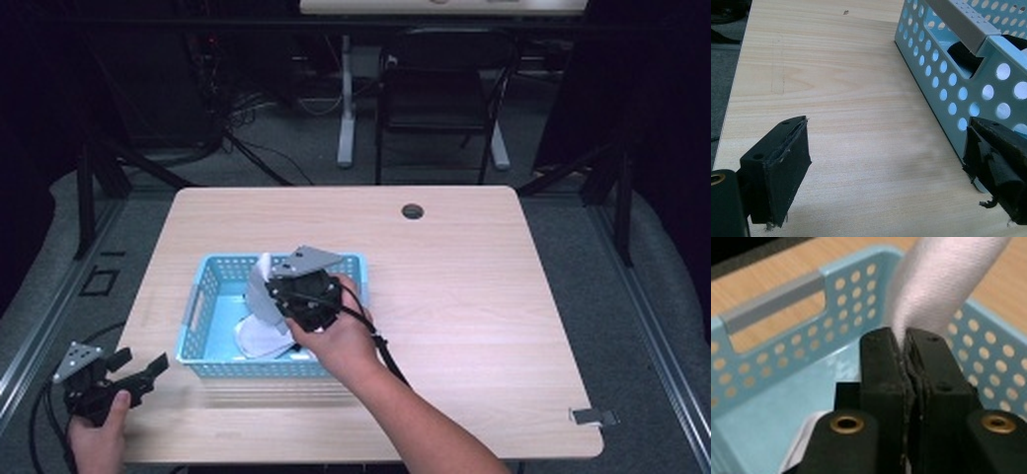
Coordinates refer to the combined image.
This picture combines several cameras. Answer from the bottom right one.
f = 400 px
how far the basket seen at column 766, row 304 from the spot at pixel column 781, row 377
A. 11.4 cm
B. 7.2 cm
B
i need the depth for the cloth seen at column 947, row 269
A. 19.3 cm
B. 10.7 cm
B
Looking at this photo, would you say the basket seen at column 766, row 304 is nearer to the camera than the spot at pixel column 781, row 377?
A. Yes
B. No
A
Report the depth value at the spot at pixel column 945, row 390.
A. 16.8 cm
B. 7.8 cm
B
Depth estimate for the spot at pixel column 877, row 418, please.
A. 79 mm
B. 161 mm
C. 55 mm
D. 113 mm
A
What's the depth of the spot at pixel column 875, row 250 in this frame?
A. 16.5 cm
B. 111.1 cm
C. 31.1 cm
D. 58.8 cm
C
